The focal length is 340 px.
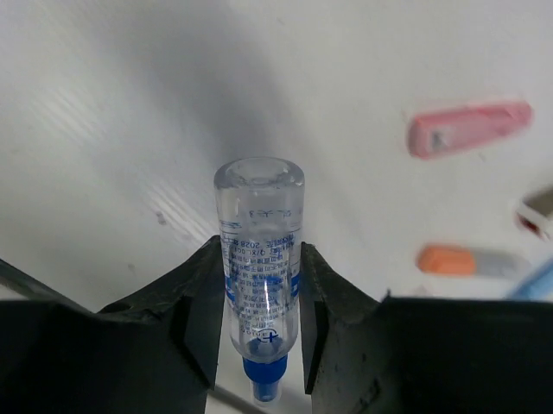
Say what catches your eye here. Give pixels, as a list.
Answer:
- clear blue-capped tube (259, 246)

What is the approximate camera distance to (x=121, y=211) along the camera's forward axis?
192mm

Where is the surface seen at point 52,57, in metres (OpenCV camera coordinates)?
(-0.099, -0.067, 0.147)

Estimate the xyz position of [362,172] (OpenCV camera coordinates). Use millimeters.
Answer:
(55, -24, 217)

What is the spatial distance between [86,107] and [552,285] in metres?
0.41

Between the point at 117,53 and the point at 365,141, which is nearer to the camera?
the point at 117,53

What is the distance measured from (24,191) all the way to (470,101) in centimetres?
26.0

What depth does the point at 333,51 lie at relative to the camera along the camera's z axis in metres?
0.17

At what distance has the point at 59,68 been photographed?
0.493 ft

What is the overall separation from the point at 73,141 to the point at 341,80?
5.59 inches

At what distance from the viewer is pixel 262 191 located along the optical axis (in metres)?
0.13

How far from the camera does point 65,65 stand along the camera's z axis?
0.15 metres

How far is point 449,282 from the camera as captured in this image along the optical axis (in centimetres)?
29.8

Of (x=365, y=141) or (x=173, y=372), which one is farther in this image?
(x=365, y=141)

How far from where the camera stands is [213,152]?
187mm

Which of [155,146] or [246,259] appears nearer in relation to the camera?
[246,259]

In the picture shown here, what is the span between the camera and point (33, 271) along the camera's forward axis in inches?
7.81

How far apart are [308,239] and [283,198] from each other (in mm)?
105
